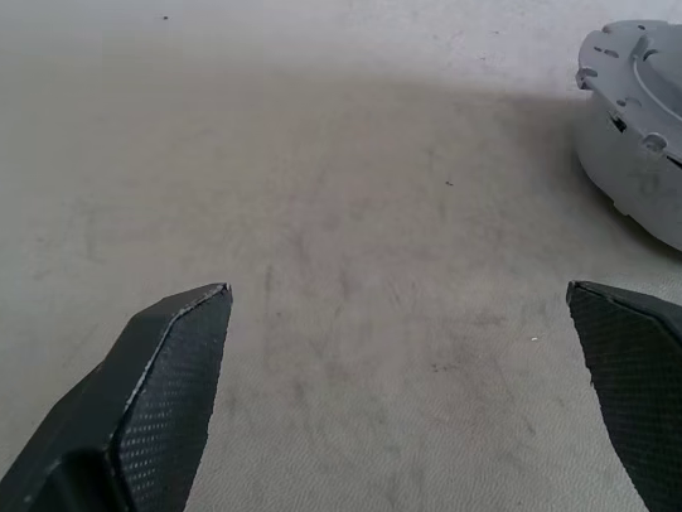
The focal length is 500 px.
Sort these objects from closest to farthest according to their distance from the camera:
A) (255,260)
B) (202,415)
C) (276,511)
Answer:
(202,415)
(276,511)
(255,260)

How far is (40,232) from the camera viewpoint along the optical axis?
15.9cm

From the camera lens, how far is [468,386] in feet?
0.442

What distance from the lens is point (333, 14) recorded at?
25.6 centimetres

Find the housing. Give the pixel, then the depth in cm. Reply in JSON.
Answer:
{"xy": [667, 183], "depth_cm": 15.4}

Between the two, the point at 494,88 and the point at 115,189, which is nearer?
the point at 115,189

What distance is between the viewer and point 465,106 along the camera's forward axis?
0.214 meters

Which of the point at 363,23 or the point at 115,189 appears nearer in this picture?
the point at 115,189

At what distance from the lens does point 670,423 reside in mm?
70

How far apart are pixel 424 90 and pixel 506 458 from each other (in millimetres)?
157

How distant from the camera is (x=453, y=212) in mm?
175

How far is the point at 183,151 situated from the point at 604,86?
0.153m

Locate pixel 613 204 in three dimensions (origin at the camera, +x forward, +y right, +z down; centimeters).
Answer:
(18.2, 10.1, -1.9)

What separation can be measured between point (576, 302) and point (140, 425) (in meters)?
0.082

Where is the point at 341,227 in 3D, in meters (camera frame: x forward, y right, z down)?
(0.168, 0.000, -0.010)

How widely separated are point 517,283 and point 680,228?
57 mm

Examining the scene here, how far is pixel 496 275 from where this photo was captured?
15.9 centimetres

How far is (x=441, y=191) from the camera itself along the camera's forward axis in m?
0.181
